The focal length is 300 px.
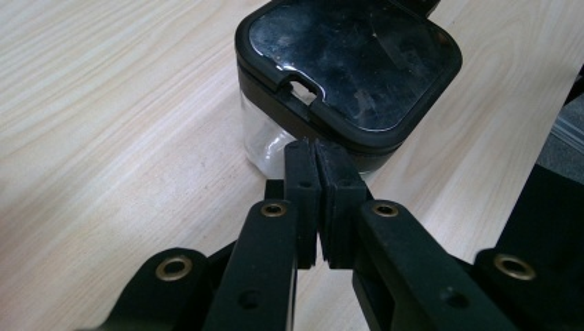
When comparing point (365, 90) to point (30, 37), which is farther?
point (30, 37)

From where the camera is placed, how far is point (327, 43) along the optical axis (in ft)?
0.363

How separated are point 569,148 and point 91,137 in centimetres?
136.6

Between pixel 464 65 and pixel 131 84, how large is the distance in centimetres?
25.1

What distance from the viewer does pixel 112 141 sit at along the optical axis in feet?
0.599

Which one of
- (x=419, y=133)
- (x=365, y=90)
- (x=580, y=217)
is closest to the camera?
(x=365, y=90)

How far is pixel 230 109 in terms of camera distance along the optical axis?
0.200 meters

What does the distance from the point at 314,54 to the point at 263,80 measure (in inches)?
0.83

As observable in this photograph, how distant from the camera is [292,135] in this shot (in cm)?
10.9

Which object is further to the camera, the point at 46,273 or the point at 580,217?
the point at 580,217

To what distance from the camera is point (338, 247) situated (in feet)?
0.257

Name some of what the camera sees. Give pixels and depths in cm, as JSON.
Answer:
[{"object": "container", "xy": [349, 73], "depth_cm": 10.6}]

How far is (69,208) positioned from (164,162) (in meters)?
0.055

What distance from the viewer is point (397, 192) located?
18.8cm

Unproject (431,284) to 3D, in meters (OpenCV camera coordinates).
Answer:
(0.023, 0.020, 0.049)

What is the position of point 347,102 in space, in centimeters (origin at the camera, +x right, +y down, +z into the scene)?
(1.9, -2.1, 10.1)

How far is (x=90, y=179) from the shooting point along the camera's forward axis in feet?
0.563

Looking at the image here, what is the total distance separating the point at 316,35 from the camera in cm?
11.2
